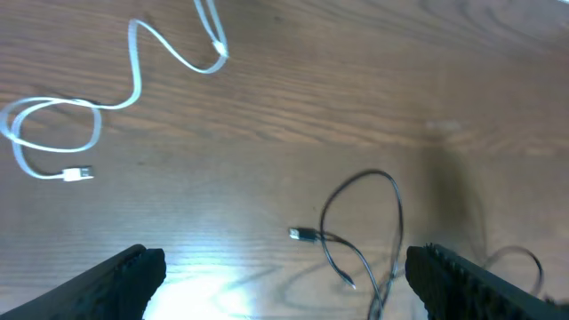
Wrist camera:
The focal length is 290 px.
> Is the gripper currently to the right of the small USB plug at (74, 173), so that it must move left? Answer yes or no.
yes
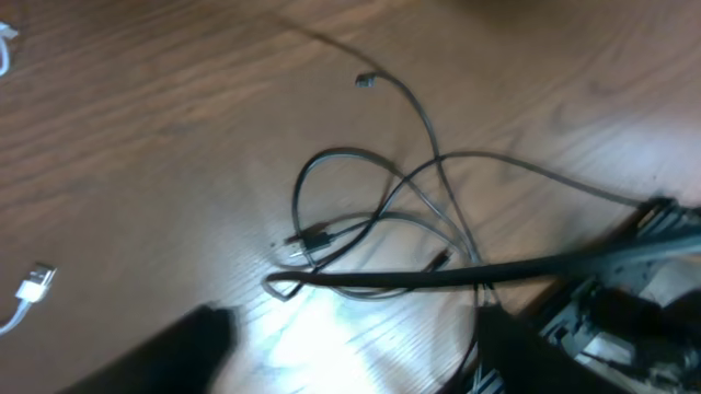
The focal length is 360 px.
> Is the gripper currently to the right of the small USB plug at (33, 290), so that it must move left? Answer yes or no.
yes
